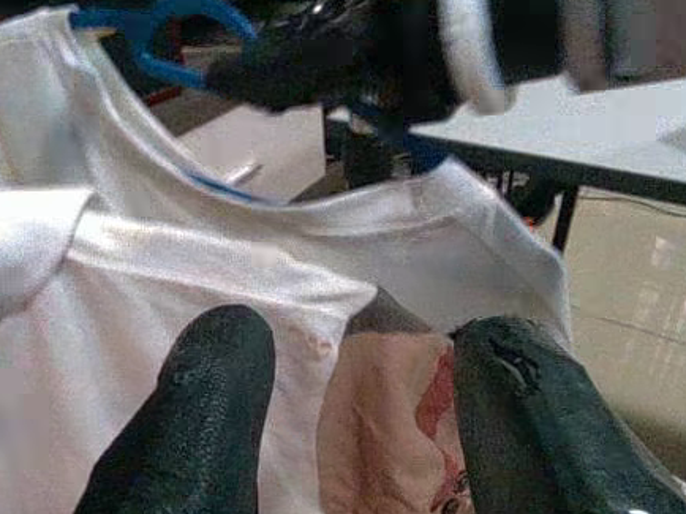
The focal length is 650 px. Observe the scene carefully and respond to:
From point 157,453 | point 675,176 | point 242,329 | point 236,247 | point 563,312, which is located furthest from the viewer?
point 675,176

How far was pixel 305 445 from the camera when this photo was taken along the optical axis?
25.9 cm

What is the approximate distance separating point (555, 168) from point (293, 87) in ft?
0.892

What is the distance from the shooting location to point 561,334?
0.289 m

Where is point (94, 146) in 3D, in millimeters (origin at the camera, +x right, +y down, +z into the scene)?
(-128, -57, 328)

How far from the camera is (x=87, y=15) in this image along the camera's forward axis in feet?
1.026

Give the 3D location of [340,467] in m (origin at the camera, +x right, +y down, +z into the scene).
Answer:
(-0.001, 0.089, 0.267)

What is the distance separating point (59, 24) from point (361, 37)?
0.175 meters

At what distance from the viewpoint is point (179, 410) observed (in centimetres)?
7.0

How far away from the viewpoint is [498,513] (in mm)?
78

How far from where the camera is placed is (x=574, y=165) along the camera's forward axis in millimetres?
450

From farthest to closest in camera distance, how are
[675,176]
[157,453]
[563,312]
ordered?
[675,176] > [563,312] > [157,453]

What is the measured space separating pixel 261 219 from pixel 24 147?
0.145m

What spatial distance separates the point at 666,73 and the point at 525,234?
9.2cm

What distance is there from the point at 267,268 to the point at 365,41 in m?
0.083

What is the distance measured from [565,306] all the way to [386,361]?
0.097 meters

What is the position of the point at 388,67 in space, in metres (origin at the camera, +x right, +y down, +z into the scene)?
(0.015, -0.065, 0.226)

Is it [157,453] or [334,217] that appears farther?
[334,217]

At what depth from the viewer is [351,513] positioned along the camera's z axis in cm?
28.1

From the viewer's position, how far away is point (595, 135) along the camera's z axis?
1.573 ft

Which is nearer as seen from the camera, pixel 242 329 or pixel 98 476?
pixel 98 476

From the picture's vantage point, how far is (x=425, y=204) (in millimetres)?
280

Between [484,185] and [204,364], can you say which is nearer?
[204,364]
